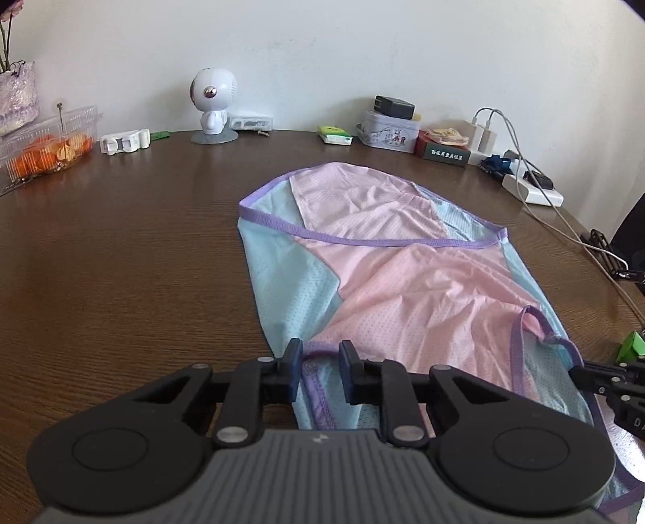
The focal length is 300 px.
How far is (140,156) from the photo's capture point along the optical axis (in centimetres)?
39.4

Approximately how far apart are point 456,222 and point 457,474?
332 millimetres

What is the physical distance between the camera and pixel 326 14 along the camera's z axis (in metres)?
0.402

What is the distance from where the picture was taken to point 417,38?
17.29 inches

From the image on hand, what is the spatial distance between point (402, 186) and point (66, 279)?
1.306ft

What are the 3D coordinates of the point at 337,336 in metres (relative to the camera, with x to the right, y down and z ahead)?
(0.009, 0.037, 0.169)

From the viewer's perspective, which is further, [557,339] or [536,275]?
[536,275]

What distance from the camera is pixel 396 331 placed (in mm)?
185

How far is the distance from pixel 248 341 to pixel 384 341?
0.272 ft

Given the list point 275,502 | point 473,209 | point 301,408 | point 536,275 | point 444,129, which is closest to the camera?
point 275,502

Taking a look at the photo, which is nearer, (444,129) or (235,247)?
(235,247)

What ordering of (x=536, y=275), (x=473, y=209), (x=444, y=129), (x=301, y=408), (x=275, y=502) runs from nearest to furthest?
1. (x=275, y=502)
2. (x=301, y=408)
3. (x=536, y=275)
4. (x=473, y=209)
5. (x=444, y=129)

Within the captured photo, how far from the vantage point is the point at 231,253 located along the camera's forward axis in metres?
0.243

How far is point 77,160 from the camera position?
382mm

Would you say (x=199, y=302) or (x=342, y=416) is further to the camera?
(x=199, y=302)

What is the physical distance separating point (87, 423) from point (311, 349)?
0.121 metres

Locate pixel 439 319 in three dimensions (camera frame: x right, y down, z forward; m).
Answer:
(0.082, 0.033, 0.196)

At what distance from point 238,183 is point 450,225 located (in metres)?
0.254

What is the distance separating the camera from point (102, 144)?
39.7cm

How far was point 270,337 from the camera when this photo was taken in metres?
0.183

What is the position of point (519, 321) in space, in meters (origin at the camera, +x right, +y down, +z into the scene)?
(0.156, 0.039, 0.199)

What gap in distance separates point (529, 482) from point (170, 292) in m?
0.225

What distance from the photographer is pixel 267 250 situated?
247 mm
